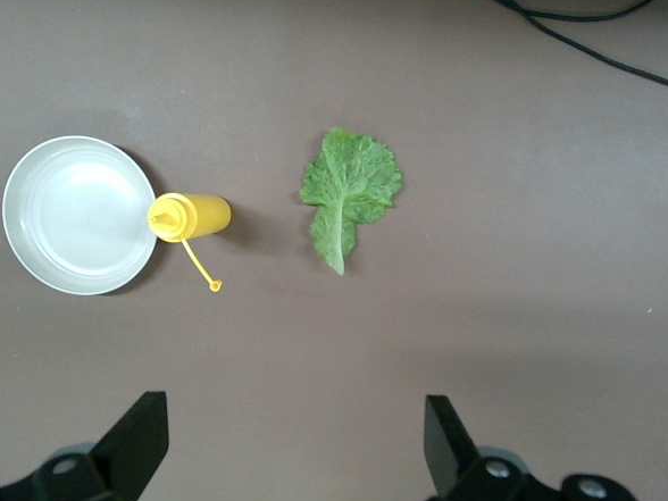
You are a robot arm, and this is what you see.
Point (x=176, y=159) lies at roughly twenty-two inches from the camera.
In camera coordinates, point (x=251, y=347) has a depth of twenty-three inches.
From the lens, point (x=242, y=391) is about twenty-three inches away.
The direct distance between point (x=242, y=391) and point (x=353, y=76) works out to seventeen inches.
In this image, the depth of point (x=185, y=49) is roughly twenty-one inches.
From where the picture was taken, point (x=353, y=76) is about twenty-one inches away.
